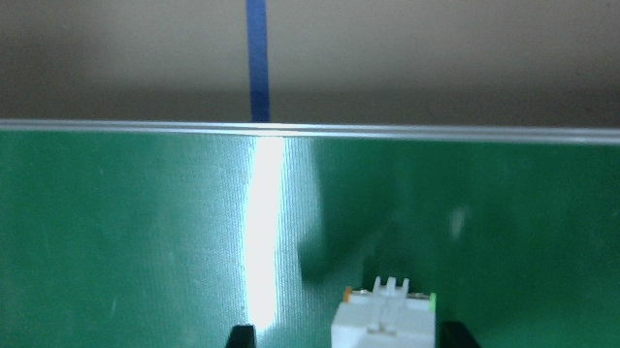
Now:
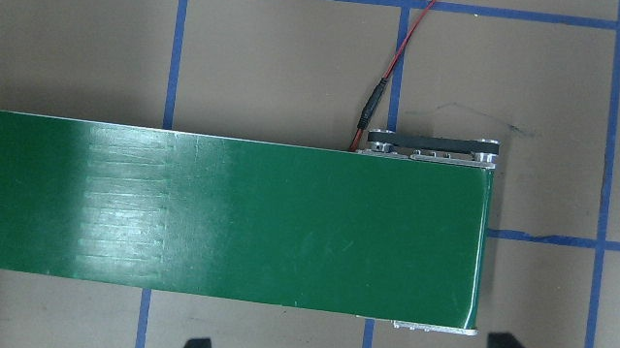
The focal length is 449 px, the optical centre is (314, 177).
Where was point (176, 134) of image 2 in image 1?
[283, 135]
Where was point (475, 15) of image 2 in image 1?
out of view
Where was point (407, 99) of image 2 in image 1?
out of view
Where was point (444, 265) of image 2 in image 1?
out of view
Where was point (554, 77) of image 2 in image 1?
out of view
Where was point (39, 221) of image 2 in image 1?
[56, 330]
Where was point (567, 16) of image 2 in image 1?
out of view
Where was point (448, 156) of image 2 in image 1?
out of view
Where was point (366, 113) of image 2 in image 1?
out of view
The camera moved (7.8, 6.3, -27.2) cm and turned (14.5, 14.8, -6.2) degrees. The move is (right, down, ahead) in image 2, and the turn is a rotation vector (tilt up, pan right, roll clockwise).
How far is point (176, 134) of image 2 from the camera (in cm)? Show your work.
In image 1: (283, 135)
Lens distortion: small
With the camera's turn undone = (283, 135) rotated by (-14.5, -14.8, 6.2) degrees = (159, 241)
Shift in y = 241 − 134 = 107 px
Pixels from centre = 241 − 177 = 64 px
Depth = (focal length × move down − pixels from centre × move ahead) / shift = (449 × 6.3 − 64 × (-27.2)) / 107 = (2828.7 − (-1740.8)) / 107 = 4569.5 / 107 = 42.7 cm
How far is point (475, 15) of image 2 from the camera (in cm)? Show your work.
In image 1: out of view, so can't triangulate
Estimated depth ≈ 48.6 cm
